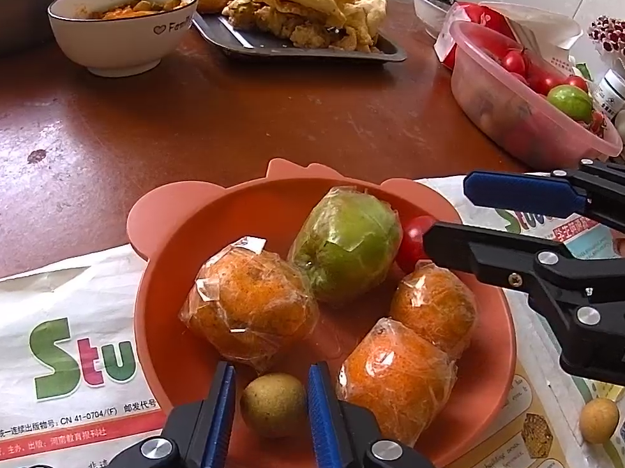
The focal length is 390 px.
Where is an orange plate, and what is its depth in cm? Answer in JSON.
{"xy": [168, 283], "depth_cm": 13.7}
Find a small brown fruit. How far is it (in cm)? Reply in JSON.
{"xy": [273, 404], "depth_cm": 12.0}
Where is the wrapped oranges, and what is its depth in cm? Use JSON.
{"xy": [248, 299], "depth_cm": 12.5}
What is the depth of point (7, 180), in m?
0.180
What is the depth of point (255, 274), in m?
0.131
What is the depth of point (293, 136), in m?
0.239
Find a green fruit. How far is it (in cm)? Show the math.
Location: (346, 245)
Opposite edges: (303, 225), (388, 270)
Apparent size = sqrt((388 - 303)**2 + (270 - 225)**2) = 96 px
Real size ~ 3.8 cm
Distance from the camera = focal length * real size / apparent size = 390 * 3.8 / 96 = 15.4 cm
